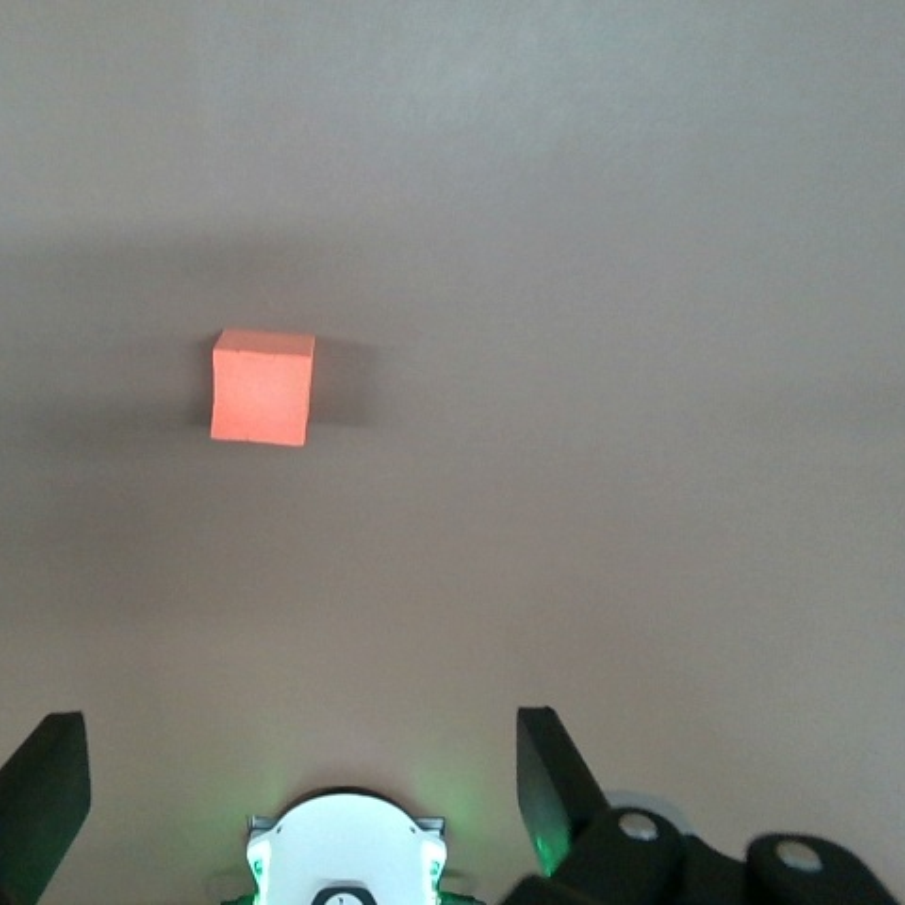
### Q: how far are the fingertips from the orange block? Reply in plain English.
30.8 centimetres away.

